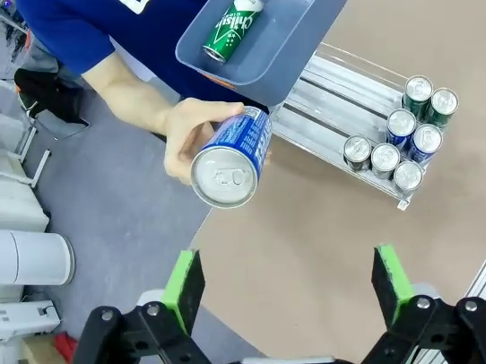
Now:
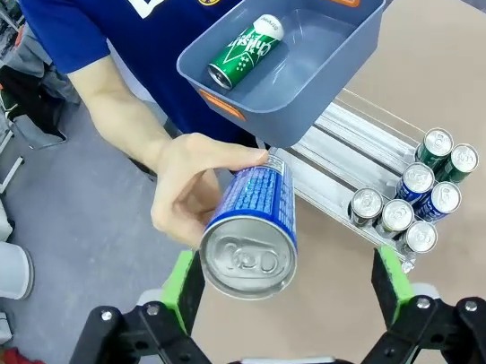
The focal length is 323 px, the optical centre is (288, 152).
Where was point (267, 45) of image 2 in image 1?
[249, 18]
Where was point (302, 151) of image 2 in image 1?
[297, 106]
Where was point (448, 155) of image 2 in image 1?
[429, 99]
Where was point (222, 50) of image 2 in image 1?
[212, 31]
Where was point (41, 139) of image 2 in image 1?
[65, 129]
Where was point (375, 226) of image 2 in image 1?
[371, 169]
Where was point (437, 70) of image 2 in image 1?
[422, 18]
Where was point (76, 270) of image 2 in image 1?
[114, 246]
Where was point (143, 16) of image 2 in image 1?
[137, 12]
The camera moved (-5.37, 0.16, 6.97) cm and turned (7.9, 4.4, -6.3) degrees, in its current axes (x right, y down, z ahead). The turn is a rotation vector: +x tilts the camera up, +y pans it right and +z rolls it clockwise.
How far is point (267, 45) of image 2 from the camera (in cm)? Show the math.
In image 1: (249, 18)
Lens distortion: too large to triangulate
Depth ≈ 48.4 cm
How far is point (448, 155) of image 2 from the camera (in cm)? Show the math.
In image 1: (429, 99)
Lens distortion: too large to triangulate
Depth ≈ 50.7 cm
